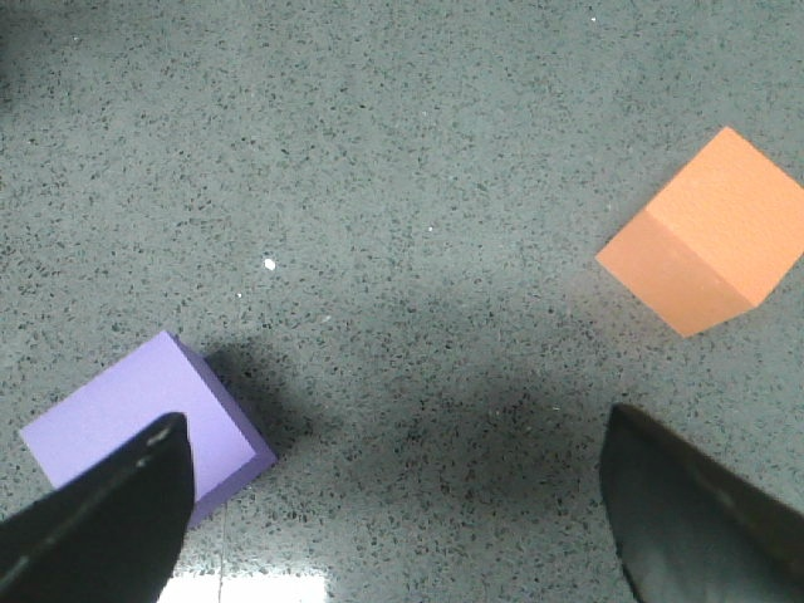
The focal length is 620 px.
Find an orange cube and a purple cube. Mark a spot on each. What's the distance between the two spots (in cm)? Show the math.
Orange cube: at (707, 250), depth ≈ 26.1 cm
Purple cube: at (163, 377), depth ≈ 23.1 cm
Offset across the image ≈ 22.2 cm
Depth offset = 26.1 − 23.1 = 3.0 cm
Distance = √(offset across the image² + depth offset²) = √(22.2² + 3.0²) = 22.4 cm
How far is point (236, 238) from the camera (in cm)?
31.2
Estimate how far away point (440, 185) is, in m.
0.329
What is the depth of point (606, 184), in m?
0.335
